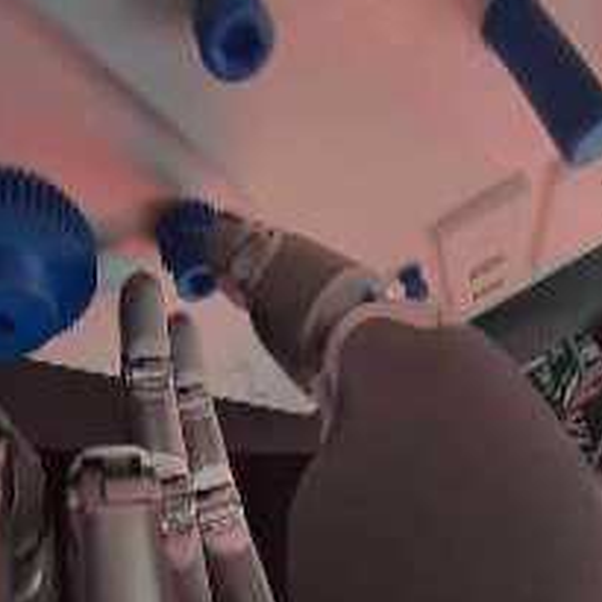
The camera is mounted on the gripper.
Q1. Given the small blue peg located at column 189, row 236 and the point at column 66, row 110, return the one farther from the camera.
A1. The small blue peg located at column 189, row 236

Q2. What is the depth value of the point at column 292, row 133?
A2. Approx. 11.0 centimetres

Q3. Taking depth into account, what's the distance between the small blue peg located at column 189, row 236 and the point at column 77, row 168?
A3. Approx. 3.6 centimetres

